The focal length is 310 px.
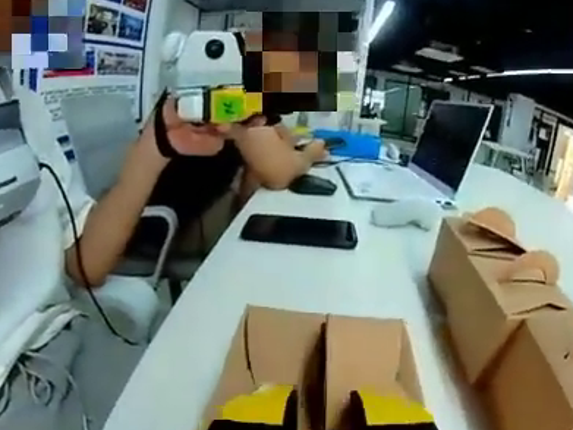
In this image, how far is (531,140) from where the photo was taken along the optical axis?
4.186 metres

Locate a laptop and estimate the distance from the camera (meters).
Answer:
[441, 144], 0.758 meters

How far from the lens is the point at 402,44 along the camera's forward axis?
4.971 metres

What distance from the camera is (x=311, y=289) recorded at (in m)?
0.337

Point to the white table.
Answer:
[287, 270]

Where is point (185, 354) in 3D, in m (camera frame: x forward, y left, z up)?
(0.235, 0.090, -0.116)

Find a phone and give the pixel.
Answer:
(298, 231)

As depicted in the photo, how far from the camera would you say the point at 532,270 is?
0.652 feet

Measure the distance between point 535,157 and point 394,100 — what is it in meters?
2.842

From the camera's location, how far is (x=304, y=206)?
1.949 ft

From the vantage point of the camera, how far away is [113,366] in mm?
326

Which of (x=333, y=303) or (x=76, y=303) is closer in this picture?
(x=333, y=303)

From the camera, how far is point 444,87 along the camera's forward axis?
502.0 centimetres

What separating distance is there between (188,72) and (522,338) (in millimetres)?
371

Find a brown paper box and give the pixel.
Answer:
[320, 358]

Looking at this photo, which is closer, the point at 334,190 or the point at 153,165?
the point at 153,165

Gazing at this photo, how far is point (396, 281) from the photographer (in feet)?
1.177

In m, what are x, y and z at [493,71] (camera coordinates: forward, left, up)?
(4.312, -3.667, 2.798)

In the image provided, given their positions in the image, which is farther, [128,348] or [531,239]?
[531,239]

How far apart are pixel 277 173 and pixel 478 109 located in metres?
0.502

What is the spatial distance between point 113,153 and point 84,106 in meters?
0.212
